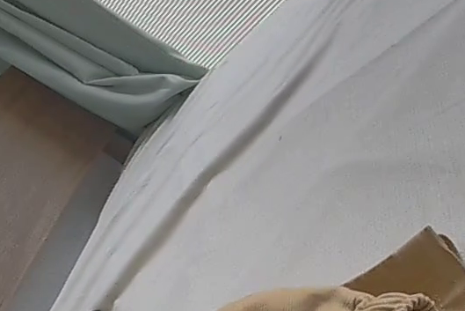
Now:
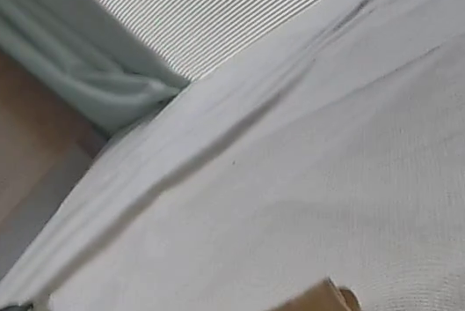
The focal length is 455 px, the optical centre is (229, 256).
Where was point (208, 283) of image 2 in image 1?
[286, 257]
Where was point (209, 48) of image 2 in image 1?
[217, 33]
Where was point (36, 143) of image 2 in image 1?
[65, 156]
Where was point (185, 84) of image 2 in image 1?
[201, 72]
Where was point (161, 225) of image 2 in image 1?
[217, 212]
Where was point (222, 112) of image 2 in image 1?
[253, 91]
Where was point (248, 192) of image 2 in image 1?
[304, 163]
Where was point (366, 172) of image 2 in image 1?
[425, 122]
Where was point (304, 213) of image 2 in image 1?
[371, 173]
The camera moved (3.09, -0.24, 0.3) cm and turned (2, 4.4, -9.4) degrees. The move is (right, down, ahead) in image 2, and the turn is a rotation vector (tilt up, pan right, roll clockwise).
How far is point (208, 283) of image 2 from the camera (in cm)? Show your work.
Same point in image 1: (286, 257)
Lens distortion: small
Corrected for the turn = (286, 257) rotated by (-2, -4.4, 9.4) degrees = (249, 279)
Shift in x = 249 - 208 = 41 px
Pixels from centre = 249 - 229 = 20 px
Depth = (focal length · move right - pixels from centre · move ahead) / shift = (455 · 3.09 - 20 · 0.3) / 41 = (1405.95 - 6) / 41 = 1399.95 / 41 = 34.1 cm
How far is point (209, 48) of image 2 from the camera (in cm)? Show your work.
Same point in image 1: (217, 33)
Lens distortion: too large to triangulate
Depth ≈ 118.3 cm
